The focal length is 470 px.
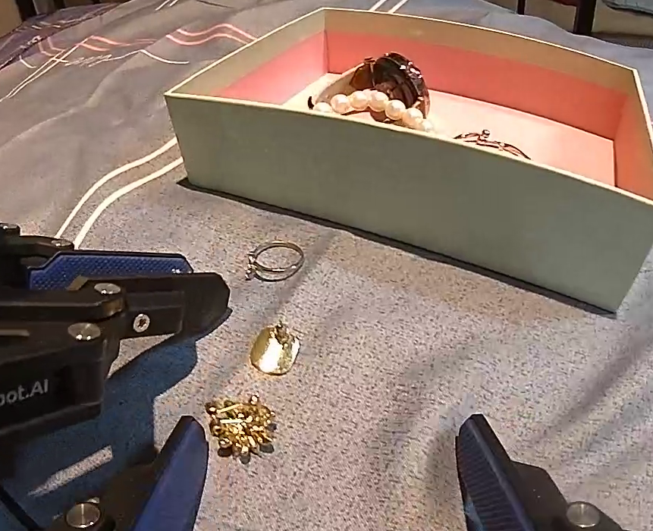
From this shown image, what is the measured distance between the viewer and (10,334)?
0.229ft

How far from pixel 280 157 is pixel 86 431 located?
0.120 metres

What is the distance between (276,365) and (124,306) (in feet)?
0.166

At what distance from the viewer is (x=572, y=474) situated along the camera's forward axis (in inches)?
4.06

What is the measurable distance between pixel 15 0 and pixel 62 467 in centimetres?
126.3

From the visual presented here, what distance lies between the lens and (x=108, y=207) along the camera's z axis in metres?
0.199

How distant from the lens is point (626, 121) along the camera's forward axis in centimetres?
20.1

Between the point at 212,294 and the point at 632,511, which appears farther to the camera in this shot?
the point at 212,294

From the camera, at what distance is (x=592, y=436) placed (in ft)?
0.361

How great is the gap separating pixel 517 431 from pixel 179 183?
18.1cm

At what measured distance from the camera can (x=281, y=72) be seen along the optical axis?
0.259 metres

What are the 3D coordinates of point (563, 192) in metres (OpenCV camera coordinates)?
(0.073, -0.024, 0.130)

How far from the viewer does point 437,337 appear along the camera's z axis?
143 mm

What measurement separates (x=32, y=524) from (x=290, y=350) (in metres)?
0.096

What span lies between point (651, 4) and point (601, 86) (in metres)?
1.237

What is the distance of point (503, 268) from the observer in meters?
0.161

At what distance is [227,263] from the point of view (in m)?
0.173

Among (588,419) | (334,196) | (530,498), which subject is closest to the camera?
(530,498)

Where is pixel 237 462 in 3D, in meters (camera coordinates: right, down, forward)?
(-0.024, 0.052, 0.116)

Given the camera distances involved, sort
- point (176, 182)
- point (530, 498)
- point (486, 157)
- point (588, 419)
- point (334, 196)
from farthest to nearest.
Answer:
point (176, 182) > point (334, 196) > point (486, 157) > point (588, 419) > point (530, 498)

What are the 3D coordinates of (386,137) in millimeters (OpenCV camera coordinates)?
(20, -42, 150)

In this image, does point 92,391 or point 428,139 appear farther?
point 428,139

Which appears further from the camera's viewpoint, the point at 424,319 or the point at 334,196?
the point at 334,196
